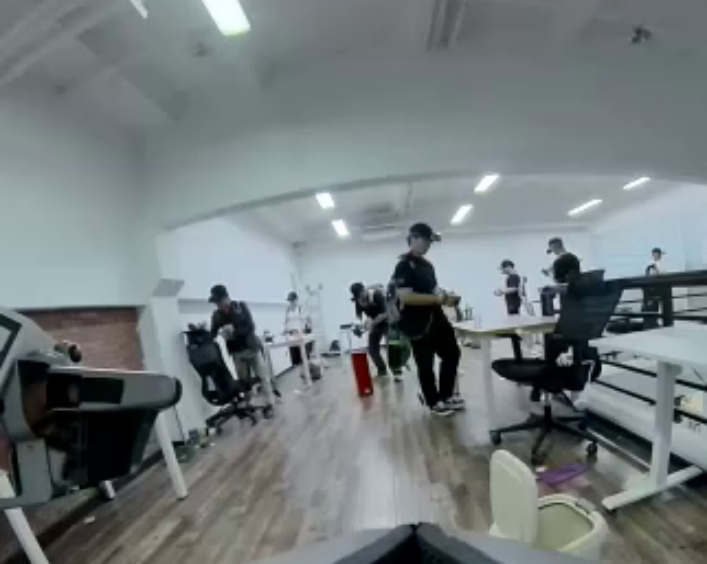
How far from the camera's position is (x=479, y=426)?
87.04 inches

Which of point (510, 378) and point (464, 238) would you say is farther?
point (464, 238)

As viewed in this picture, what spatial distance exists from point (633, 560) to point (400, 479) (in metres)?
1.28

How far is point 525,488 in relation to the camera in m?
0.52

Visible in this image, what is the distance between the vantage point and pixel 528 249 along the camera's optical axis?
574.9 centimetres

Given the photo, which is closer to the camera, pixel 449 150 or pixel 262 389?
pixel 449 150

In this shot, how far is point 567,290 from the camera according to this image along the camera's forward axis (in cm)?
210.4

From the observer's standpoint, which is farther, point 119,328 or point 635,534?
point 119,328

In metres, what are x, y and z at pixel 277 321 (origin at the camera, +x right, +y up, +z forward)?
(-1.383, -0.688, 6.073)

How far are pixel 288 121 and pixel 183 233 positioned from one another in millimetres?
1887

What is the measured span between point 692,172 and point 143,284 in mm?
5980

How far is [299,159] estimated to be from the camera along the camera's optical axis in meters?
3.06

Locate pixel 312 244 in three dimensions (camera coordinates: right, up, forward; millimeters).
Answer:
(-758, 699, 6396)

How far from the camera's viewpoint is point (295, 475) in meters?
1.98

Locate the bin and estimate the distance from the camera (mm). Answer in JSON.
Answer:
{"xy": [550, 514], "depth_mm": 661}

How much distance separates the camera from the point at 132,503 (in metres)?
1.81

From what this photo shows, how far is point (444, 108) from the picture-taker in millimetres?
2964

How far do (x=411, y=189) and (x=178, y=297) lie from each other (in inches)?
154.97
